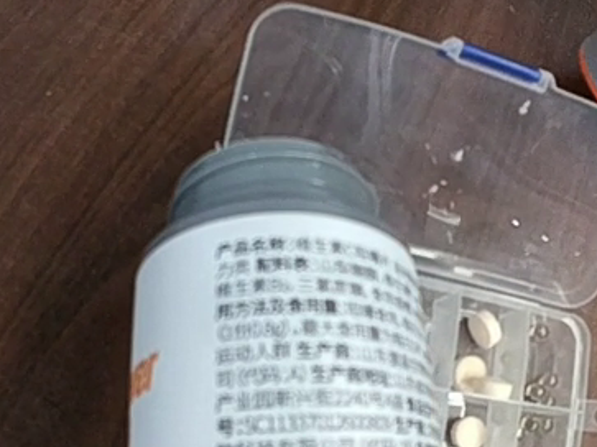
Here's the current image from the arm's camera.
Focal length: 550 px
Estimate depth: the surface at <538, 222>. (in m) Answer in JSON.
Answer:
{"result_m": 0.157}
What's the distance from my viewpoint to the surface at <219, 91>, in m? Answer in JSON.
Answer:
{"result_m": 0.190}
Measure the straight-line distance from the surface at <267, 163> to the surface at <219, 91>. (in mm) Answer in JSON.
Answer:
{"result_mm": 106}
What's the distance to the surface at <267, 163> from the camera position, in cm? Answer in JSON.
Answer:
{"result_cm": 9.3}
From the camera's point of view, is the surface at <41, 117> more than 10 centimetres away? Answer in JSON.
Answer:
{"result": true}
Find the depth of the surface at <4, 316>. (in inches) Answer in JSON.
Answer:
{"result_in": 6.0}
